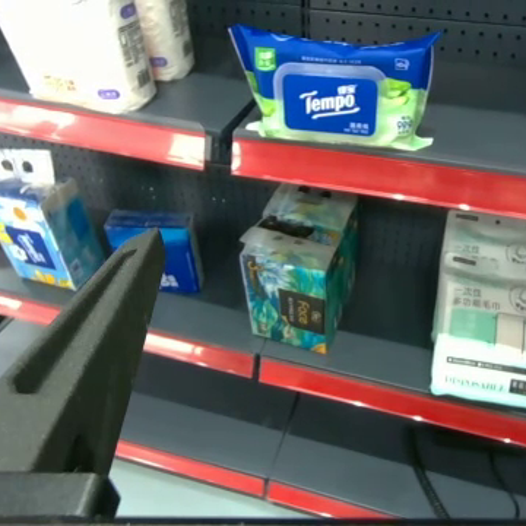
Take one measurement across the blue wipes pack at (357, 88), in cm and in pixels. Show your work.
Physical span: about 17.8 cm
Endpoints: (251, 84), (427, 92)
Apparent span = sqrt((427 - 251)^2 + (92 - 84)^2) = 176 px
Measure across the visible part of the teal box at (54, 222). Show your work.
Physical span: about 15.3 cm
Endpoints: (3, 249), (84, 208)
Apparent span = sqrt((84 - 3)^2 + (249 - 208)^2) = 91 px
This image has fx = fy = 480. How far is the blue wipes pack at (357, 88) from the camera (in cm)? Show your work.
Depth = focal length * physical span / apparent span = 480 * 17.8 / 176 = 48.5 cm
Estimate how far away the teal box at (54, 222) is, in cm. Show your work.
Depth = focal length * physical span / apparent span = 480 * 15.3 / 91 = 80.7 cm
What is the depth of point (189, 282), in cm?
85.4
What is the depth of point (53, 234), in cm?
77.8
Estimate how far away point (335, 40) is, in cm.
70.7
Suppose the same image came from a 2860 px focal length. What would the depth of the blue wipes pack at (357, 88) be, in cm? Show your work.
Depth = focal length * physical span / apparent span = 2860 * 17.8 / 176 = 289.2 cm
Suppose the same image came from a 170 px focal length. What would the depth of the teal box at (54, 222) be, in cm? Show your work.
Depth = focal length * physical span / apparent span = 170 * 15.3 / 91 = 28.6 cm
